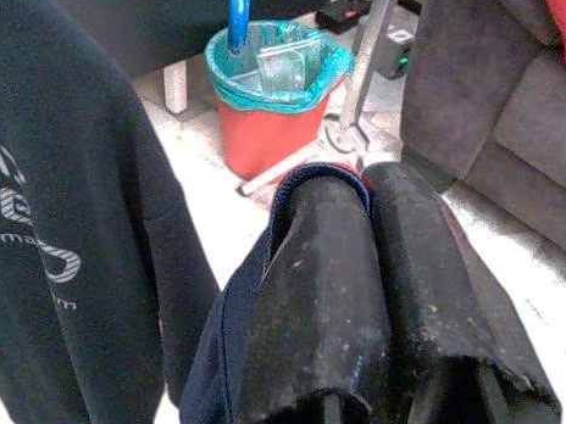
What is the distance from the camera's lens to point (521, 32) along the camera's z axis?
748 mm

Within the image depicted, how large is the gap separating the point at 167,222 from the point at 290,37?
796mm

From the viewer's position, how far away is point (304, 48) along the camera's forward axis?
33.55 inches

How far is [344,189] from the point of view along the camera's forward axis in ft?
0.258

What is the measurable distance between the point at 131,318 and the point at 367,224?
0.268 metres

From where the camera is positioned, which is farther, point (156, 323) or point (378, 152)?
point (378, 152)

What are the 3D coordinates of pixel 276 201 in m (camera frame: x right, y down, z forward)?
(-0.001, -0.002, 0.087)

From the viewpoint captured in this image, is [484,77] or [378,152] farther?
[378,152]

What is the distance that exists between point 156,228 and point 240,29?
0.684 meters

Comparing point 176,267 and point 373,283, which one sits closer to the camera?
point 373,283

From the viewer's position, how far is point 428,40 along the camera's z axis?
0.874 m

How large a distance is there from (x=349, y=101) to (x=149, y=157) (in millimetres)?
521

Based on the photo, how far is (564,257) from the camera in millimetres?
998

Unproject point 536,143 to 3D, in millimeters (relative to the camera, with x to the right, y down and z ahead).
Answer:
(412, -112, 792)

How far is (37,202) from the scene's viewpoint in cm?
24.3

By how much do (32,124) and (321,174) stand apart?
17.2cm

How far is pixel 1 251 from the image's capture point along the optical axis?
12.37 inches

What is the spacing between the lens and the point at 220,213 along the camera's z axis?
97.2 centimetres

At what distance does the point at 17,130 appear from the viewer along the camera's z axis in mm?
216

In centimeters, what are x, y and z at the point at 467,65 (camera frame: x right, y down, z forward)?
(32.0, -25.5, 84.0)

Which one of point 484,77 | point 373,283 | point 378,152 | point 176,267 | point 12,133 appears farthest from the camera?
point 378,152

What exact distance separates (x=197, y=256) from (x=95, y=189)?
0.077 metres

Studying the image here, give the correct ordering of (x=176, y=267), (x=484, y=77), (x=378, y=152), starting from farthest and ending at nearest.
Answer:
(x=378, y=152) → (x=484, y=77) → (x=176, y=267)
